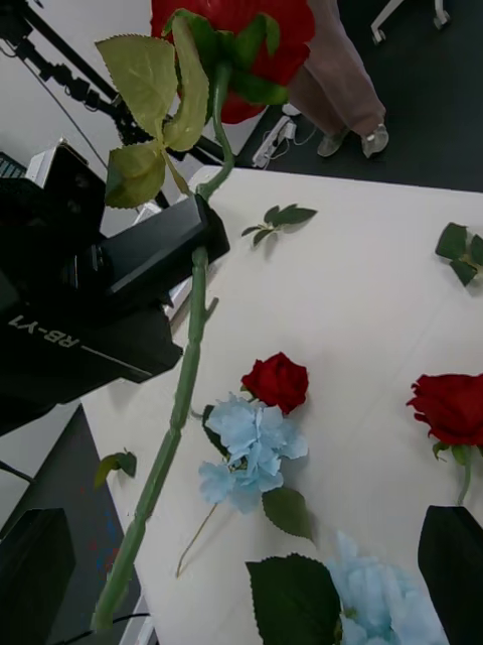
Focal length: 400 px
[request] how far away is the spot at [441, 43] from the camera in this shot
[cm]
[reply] 178.8 cm
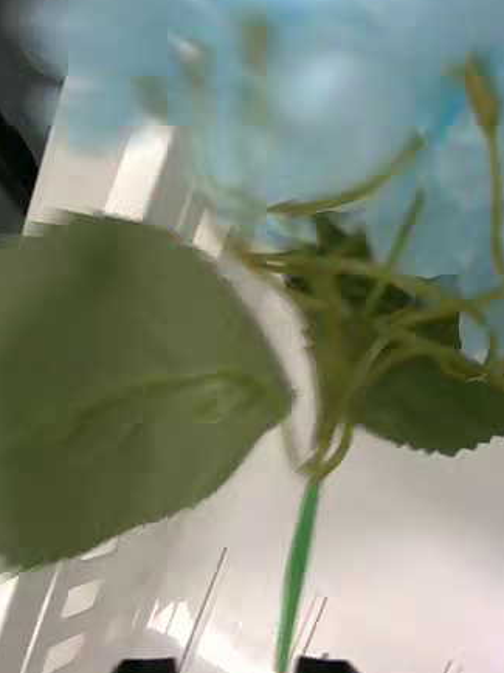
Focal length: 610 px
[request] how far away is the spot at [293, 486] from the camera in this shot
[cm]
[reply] 27.3 cm
